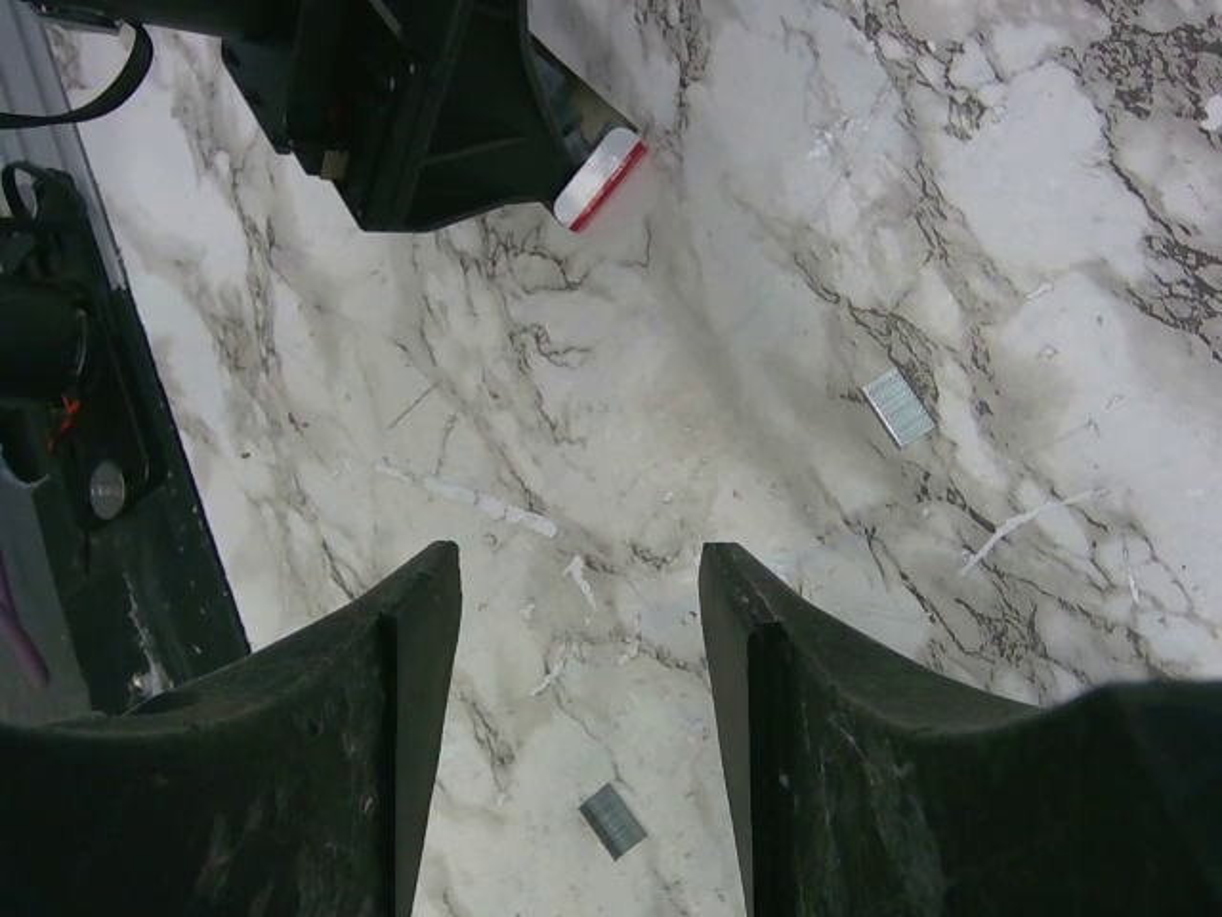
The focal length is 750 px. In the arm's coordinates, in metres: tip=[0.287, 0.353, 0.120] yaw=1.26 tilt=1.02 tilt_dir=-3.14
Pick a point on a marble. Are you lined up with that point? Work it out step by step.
Marble: pixel (957, 191)
Where the gripper would land, going straight down: (734, 536)
Error right in the picture ≈ 0.070 m
Error up in the picture ≈ 0.098 m
Picture right, in the arm's axes = (cos(yaw), sin(yaw)) = (cos(1.26), sin(1.26)) = (0.306, 0.952)
Picture up, in the arm's axes = (-sin(yaw), cos(yaw)) = (-0.952, 0.306)
Move = error right × picture right + error up × picture up = 0.070 × (0.306, 0.952) + 0.098 × (-0.952, 0.306) = (-0.072, 0.097) m
Target = tip + move = (0.287, 0.353) + (-0.072, 0.097) = (0.215, 0.450) m
Distance to move = √((-0.072)² + 0.097²) = 0.121 m
Lined up (within 0.02 m)? 0.121 ≥ 0.02, so no
